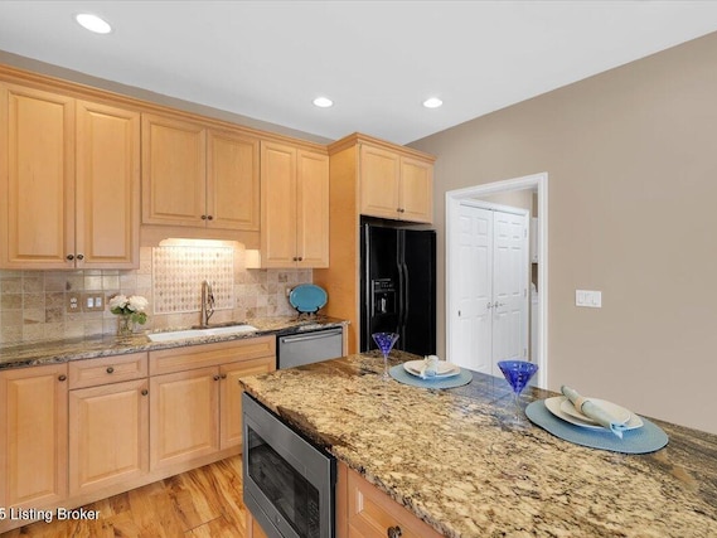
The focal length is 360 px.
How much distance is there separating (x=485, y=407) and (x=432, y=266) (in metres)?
2.22

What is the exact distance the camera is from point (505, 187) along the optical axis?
2884 millimetres

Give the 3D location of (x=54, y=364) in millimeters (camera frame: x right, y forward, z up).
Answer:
(-1584, 1893, -500)

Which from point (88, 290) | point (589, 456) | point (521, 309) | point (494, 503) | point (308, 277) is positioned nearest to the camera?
point (494, 503)

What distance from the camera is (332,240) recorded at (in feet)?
10.5

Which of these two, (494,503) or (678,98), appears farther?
(678,98)

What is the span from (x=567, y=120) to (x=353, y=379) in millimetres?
2344

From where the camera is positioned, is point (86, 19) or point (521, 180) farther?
point (521, 180)

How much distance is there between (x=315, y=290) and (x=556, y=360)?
6.47 feet

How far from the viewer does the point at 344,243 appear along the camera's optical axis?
306 cm

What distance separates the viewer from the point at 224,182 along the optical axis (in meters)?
2.68

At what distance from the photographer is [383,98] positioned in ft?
8.95

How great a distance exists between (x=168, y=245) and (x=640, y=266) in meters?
3.22

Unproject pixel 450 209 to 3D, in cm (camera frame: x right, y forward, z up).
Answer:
(86, 334, 55)

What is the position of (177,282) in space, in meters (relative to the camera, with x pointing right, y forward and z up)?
(-1.39, 2.76, -0.11)

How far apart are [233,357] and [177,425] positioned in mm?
515

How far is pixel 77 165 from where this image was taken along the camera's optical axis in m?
2.13

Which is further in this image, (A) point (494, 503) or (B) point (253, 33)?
(B) point (253, 33)

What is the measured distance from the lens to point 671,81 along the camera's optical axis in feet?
6.81

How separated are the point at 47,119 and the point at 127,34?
2.18 ft

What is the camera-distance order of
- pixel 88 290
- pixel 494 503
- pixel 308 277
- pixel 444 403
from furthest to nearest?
1. pixel 308 277
2. pixel 88 290
3. pixel 444 403
4. pixel 494 503

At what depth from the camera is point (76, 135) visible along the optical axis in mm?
2120

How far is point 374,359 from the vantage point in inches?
71.5
